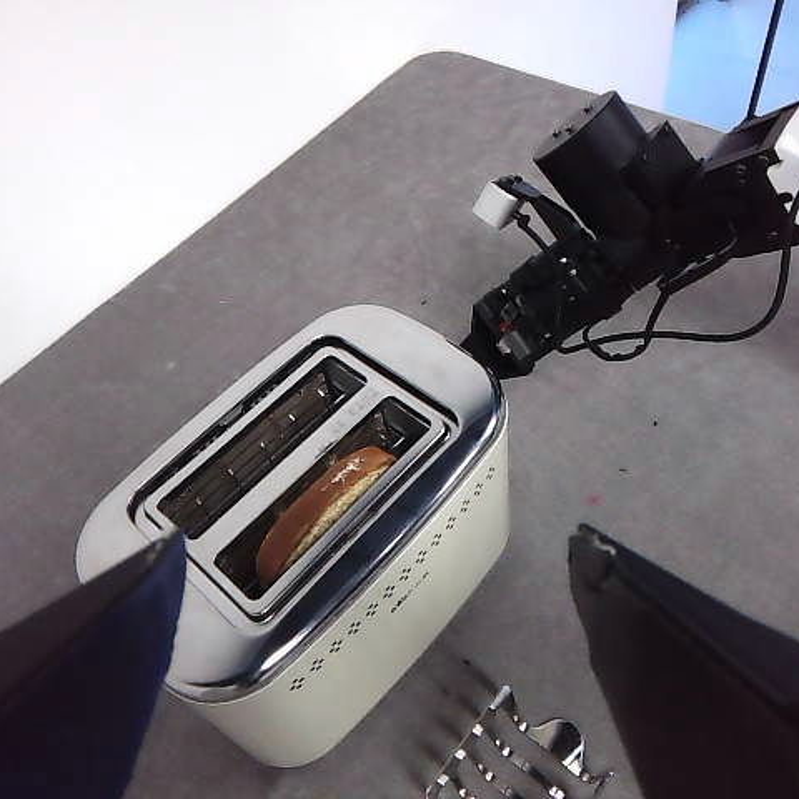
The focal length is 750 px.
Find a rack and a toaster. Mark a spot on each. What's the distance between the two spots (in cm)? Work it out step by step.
Rack: pixel (516, 758), depth ≈ 48.7 cm
Toaster: pixel (318, 551), depth ≈ 39.3 cm
Difference across the image ≈ 19.3 cm
Depth difference = 48.7 − 39.3 = 9.4 cm
Straight-line distance = √(difference across the image² + depth difference²) = √(19.3² + 9.4²) = 21.5 cm
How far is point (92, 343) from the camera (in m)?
0.774
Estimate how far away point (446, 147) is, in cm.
87.8
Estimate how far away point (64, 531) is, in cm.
64.8
